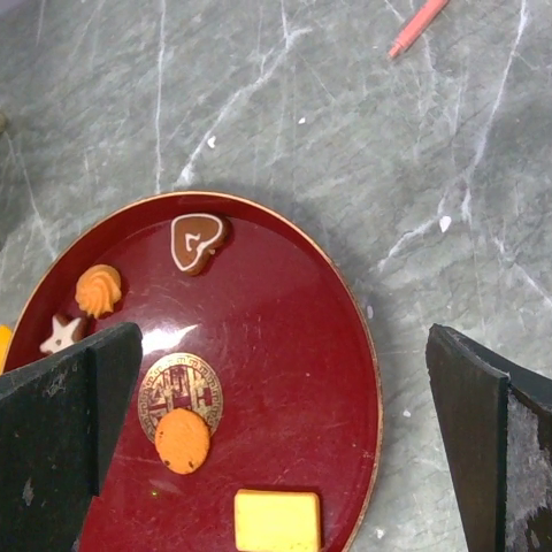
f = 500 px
> Does the red plate located at (258, 322) fall outside a 47 centimetres radius around the gripper's fingertips?
Nope.
> Given the fingertips' 20 centimetres straight-line range, does the heart cookie located at (200, 230) lie in range?
Nope.
